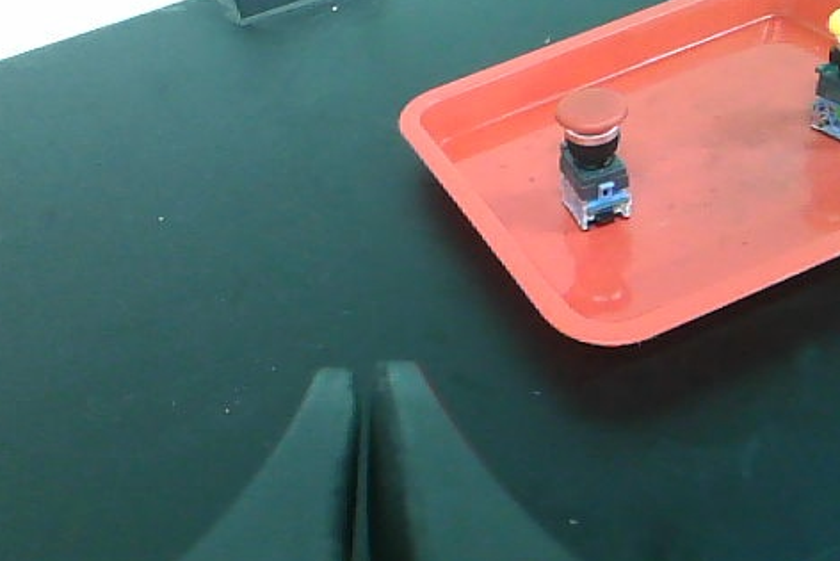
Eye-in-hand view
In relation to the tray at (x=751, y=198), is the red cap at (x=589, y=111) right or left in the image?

Left

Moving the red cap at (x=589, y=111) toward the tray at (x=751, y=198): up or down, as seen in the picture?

Down

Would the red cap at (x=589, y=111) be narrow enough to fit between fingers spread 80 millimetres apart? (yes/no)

Yes

